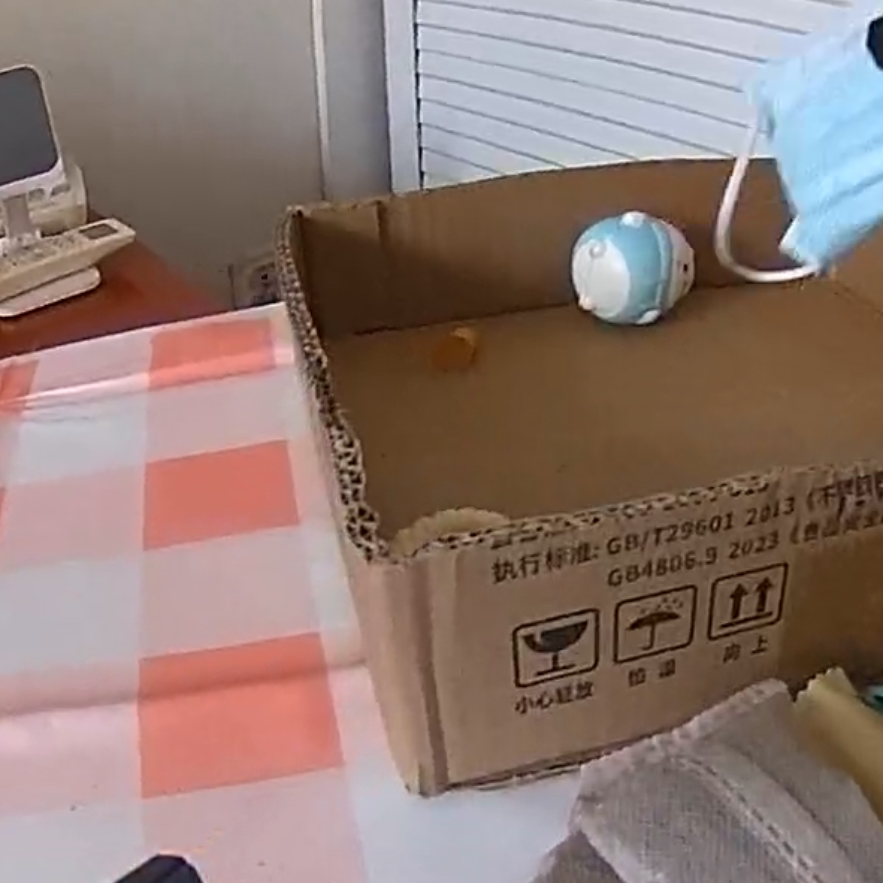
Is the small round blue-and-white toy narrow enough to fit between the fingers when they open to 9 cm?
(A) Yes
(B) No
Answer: A
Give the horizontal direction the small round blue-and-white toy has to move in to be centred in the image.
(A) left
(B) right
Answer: A
